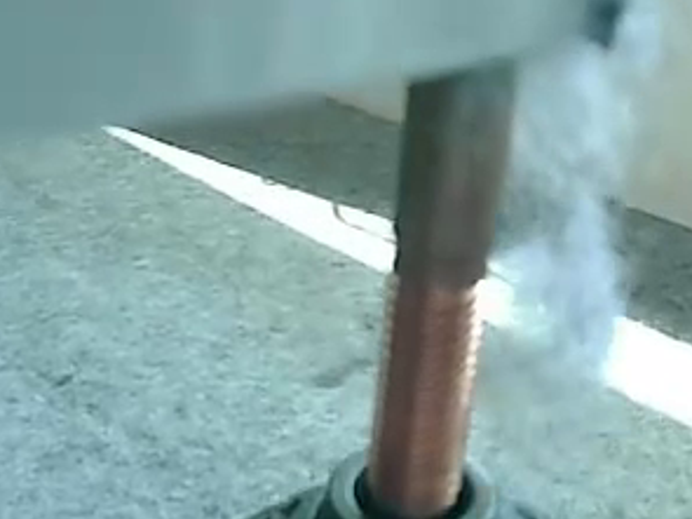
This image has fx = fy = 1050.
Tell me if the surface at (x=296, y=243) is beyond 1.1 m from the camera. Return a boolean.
false
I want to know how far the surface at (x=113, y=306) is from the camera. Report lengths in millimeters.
443 mm
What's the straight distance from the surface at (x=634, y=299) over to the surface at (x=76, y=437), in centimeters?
23.8 cm
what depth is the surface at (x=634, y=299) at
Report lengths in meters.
0.455 m
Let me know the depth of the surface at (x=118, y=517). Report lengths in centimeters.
32.8 cm
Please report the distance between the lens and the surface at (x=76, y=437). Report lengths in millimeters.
364 mm
